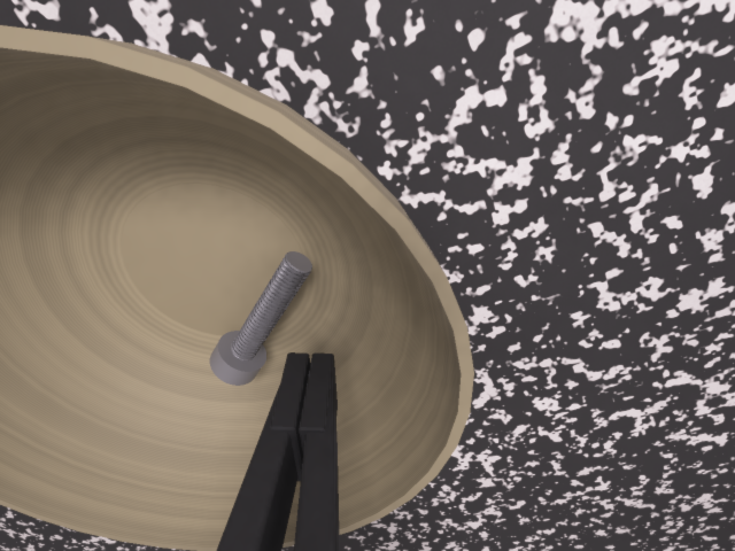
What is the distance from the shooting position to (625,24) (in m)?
0.114

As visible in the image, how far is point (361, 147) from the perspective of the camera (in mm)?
135

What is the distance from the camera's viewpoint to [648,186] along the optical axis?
13.9 cm

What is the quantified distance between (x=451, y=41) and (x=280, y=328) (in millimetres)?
116

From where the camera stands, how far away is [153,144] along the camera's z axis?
12.7 centimetres

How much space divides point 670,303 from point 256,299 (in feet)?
0.516

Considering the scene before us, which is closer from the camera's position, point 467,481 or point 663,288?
point 663,288

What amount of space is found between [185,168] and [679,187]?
0.512ft

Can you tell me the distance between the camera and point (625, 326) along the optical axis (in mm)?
173

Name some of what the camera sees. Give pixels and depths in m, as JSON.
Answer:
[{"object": "bolt", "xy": [242, 349], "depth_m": 0.157}, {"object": "bowl", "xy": [179, 265], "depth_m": 0.157}]

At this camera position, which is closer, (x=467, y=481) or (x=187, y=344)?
(x=187, y=344)

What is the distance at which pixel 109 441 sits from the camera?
16.5 cm

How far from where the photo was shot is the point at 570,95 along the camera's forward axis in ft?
0.409

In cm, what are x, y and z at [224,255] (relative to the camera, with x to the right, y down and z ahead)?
(-5.1, -0.7, 15.4)

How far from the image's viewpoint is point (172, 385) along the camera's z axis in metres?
0.177

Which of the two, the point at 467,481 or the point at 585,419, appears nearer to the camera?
the point at 585,419

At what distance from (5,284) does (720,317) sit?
0.256m

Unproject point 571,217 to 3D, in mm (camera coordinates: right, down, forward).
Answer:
(69, -19, 146)
